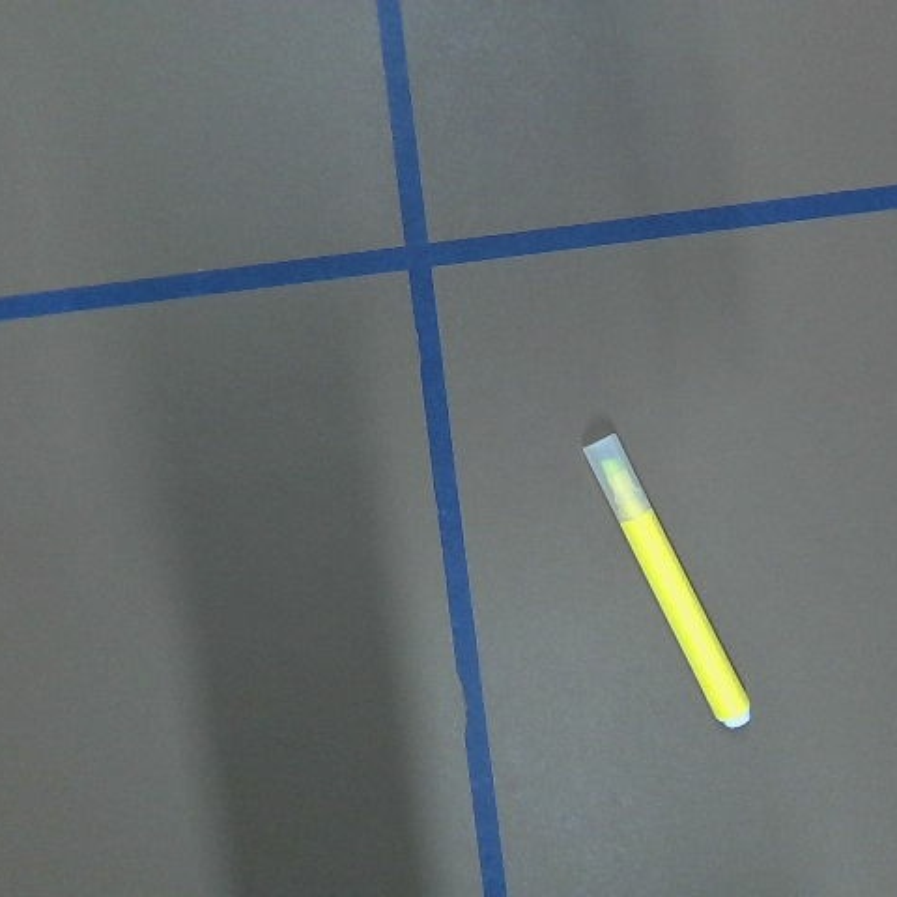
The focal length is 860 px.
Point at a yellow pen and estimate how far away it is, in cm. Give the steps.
Location: (671, 583)
Edges: (597, 438), (741, 725)
Span in pixels = √((741 − 597)² + (725 − 438)²) = 321 px
Real span ≈ 13.6 cm
Depth = focal length × real span / span in pixels = 860 × 13.6 / 321 = 36.4 cm
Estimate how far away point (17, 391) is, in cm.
37.4
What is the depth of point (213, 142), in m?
0.370
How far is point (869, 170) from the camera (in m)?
0.368
